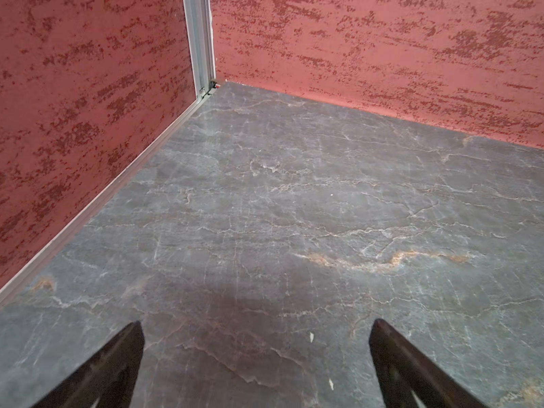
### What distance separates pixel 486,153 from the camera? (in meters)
It's roughly 0.368 meters from the lens.

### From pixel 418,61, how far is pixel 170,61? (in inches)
About 15.8 inches, straight-line.

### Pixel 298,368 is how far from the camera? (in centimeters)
It's 16.9 centimeters away.

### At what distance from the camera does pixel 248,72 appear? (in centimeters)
It's 45.7 centimeters away.

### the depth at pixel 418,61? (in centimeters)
The depth is 37.7 centimeters.

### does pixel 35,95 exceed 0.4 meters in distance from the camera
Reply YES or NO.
NO

